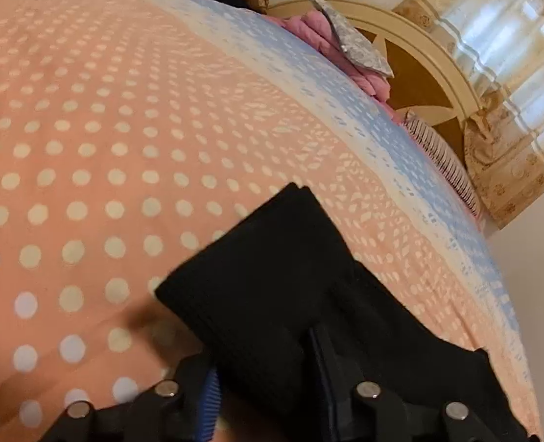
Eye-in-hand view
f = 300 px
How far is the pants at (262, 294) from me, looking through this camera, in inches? 4.6 inches.
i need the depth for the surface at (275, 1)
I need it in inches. It's 58.0 inches away.
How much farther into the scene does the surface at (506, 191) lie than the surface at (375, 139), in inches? Just about 35.8 inches.
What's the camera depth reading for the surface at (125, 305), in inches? Approximately 3.9 inches.
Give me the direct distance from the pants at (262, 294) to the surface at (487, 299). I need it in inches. That's roughly 25.8 inches.
